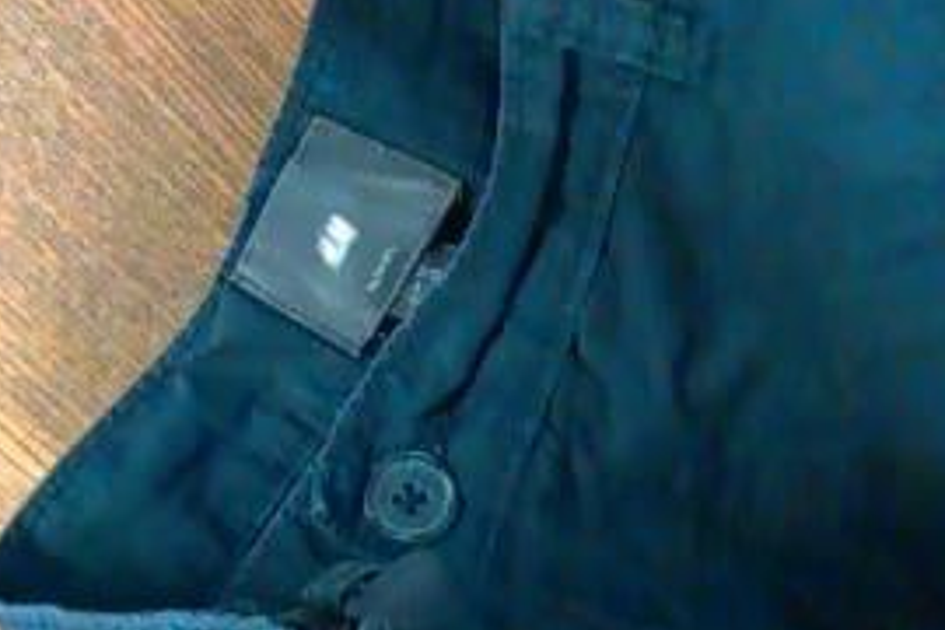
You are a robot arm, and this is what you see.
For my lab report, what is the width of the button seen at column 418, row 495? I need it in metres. 0.018
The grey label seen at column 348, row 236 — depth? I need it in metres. 0.221
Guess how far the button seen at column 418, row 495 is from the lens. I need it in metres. 0.226
